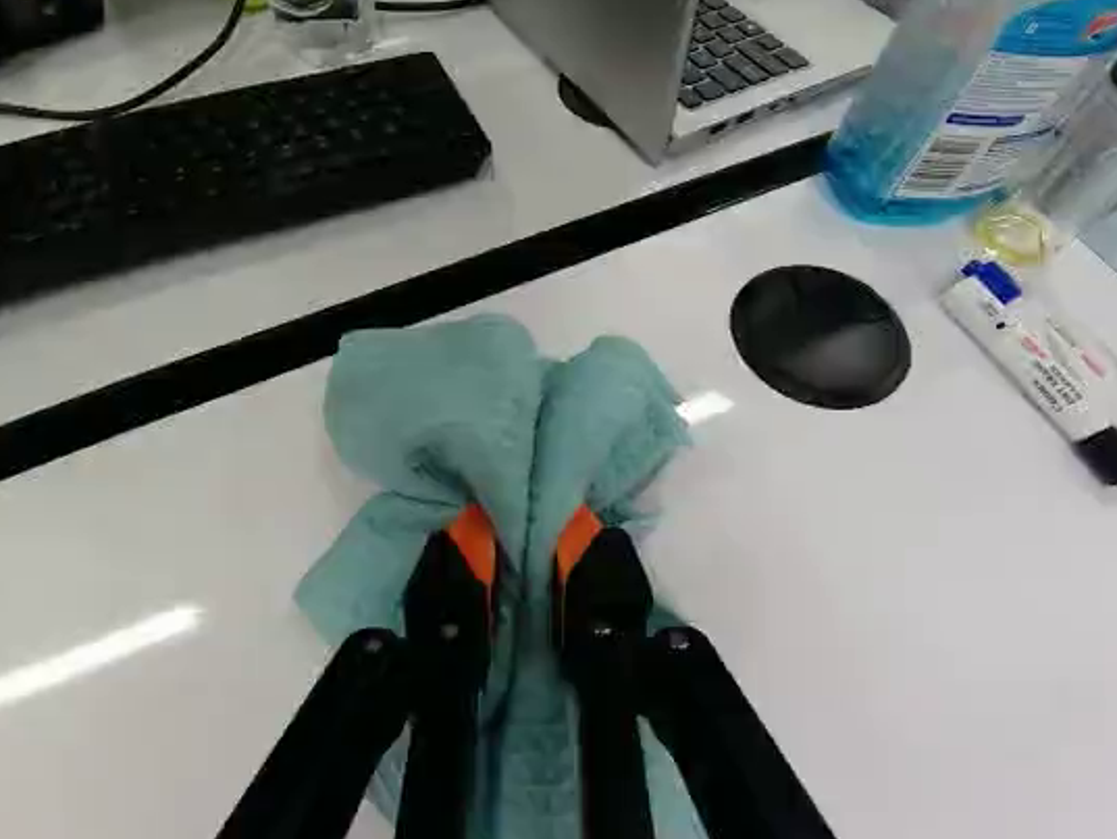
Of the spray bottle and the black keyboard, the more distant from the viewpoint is the black keyboard.
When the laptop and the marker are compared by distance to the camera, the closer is the marker.
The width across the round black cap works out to 9.3 cm.
